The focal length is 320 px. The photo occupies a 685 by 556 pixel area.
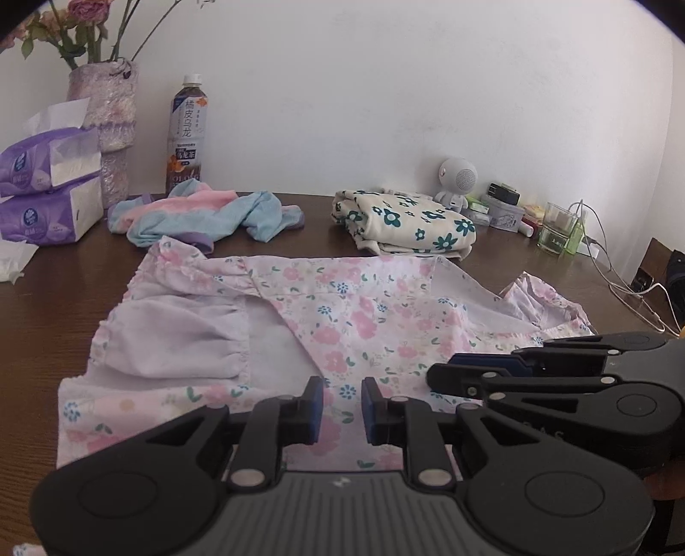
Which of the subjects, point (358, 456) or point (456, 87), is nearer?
point (358, 456)

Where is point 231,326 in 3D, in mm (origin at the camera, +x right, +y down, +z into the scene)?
(-72, 12, 199)

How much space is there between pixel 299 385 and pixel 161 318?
0.309ft

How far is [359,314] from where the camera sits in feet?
0.820

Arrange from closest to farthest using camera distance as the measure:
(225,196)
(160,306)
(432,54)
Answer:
(160,306)
(225,196)
(432,54)

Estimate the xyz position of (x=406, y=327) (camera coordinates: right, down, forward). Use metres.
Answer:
(0.052, 0.015, 0.254)

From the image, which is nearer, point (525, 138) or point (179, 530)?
point (179, 530)

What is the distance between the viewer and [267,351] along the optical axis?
0.196 meters

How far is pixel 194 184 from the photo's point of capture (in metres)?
0.360

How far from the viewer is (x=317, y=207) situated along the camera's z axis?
1.647 ft

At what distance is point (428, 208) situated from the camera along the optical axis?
1.383 feet

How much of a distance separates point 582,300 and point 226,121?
66.8 centimetres

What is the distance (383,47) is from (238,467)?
0.658 meters

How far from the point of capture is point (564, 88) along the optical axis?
54.9 centimetres

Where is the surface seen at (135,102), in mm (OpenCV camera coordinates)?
(-326, -327, 340)

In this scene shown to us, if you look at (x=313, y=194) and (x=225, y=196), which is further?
(x=313, y=194)

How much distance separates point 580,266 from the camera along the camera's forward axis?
1.962 ft

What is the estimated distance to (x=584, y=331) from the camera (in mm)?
307

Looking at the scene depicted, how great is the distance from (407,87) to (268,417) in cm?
64.2

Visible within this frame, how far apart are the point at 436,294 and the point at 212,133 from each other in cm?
45.3

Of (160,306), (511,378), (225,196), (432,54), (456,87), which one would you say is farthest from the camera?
(456,87)

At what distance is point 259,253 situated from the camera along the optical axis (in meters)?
0.325

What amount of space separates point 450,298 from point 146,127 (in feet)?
1.773
